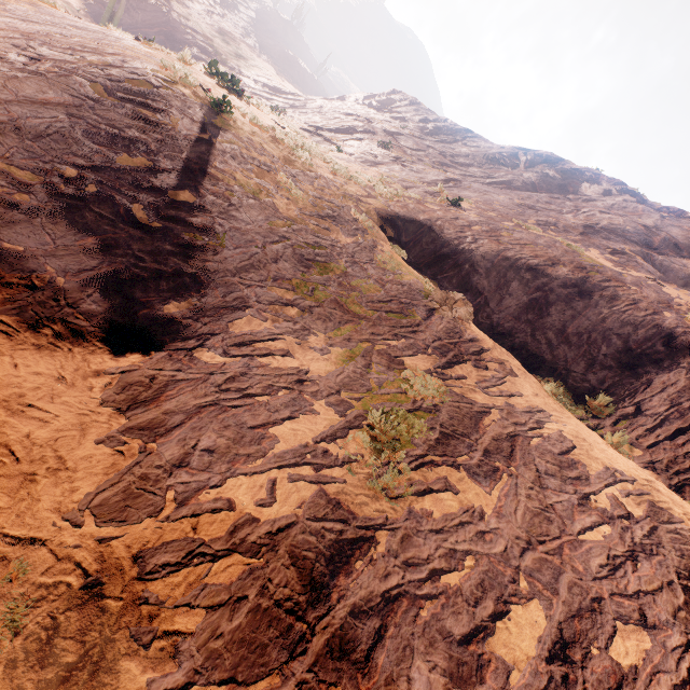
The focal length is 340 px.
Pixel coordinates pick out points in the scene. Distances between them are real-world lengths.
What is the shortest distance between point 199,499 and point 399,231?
10.1 meters

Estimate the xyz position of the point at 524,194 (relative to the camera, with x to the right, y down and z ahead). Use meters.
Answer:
(11.87, -9.94, 22.81)

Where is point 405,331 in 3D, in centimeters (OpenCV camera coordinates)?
(132, -29, 749)

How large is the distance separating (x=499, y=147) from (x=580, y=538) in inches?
1647

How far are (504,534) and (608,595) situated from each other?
116cm

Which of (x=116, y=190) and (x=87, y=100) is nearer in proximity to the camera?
(x=116, y=190)

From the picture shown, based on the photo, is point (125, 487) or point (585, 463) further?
point (585, 463)

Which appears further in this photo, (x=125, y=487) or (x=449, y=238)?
(x=449, y=238)

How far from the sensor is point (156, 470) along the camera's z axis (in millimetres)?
3652

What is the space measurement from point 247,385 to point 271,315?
172 cm

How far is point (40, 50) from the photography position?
7.02 metres

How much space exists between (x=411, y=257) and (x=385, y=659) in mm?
10190

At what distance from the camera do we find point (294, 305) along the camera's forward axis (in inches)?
263

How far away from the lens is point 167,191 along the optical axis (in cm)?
659

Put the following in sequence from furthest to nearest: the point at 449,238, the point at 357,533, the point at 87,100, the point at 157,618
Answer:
the point at 449,238 > the point at 87,100 > the point at 357,533 > the point at 157,618

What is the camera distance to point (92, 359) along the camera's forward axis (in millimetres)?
4688

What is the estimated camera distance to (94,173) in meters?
5.99

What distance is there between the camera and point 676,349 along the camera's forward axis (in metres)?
9.07

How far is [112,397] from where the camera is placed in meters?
4.47

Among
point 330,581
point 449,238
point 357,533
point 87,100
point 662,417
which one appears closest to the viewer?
point 330,581

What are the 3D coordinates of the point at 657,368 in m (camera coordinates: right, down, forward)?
(8.14, 0.60, 8.99)

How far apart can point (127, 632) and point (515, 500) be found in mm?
4338

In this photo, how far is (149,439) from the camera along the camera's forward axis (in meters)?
3.98
